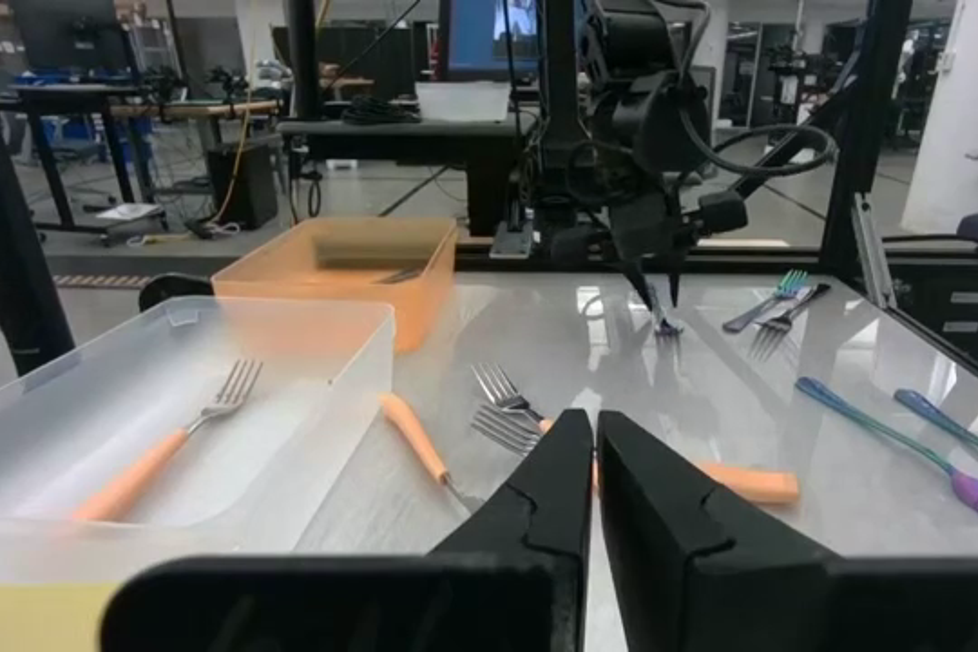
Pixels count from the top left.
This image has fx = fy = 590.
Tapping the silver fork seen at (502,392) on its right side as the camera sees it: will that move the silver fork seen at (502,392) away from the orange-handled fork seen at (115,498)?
No.
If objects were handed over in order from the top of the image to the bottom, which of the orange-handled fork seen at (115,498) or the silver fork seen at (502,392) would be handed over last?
The orange-handled fork.
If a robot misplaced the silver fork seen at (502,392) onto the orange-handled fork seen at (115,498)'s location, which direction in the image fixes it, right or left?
Right.
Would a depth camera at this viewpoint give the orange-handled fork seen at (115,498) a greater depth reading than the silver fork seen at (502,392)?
No.
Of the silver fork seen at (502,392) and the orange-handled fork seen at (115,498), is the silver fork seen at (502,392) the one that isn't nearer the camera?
Yes.
